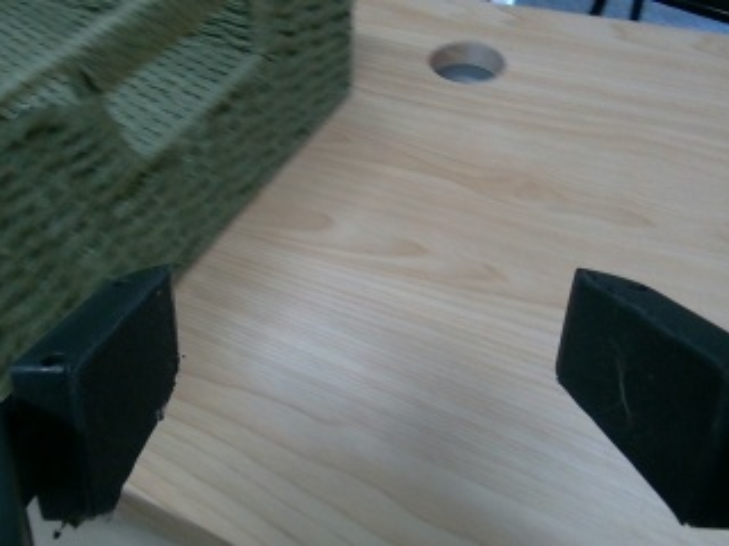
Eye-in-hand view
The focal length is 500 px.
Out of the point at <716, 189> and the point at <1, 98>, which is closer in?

The point at <1, 98>.

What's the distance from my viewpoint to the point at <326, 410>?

198 mm.

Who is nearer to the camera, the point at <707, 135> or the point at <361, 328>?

The point at <361, 328>.

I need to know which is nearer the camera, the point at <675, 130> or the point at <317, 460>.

The point at <317, 460>.

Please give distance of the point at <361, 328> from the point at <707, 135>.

227 mm.

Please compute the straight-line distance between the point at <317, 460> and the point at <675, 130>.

264 mm.

